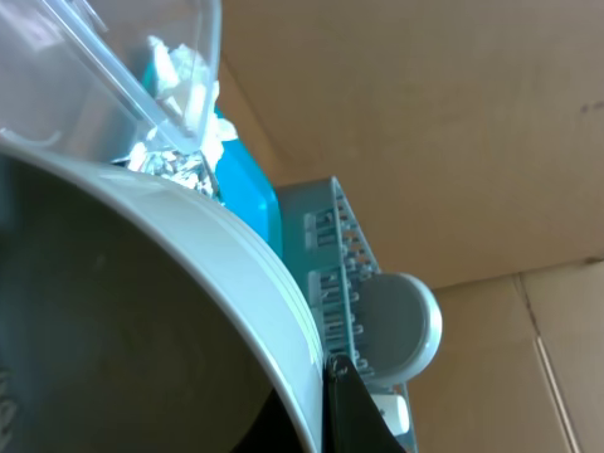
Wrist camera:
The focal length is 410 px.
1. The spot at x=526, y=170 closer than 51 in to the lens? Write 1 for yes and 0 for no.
1
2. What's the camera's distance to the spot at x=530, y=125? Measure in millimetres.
715 mm
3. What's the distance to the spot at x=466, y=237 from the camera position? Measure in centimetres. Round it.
101 cm
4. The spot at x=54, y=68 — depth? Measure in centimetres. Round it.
28 cm
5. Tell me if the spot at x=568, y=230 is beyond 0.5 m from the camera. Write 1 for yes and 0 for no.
1
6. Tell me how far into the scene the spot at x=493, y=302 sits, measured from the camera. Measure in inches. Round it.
47 in
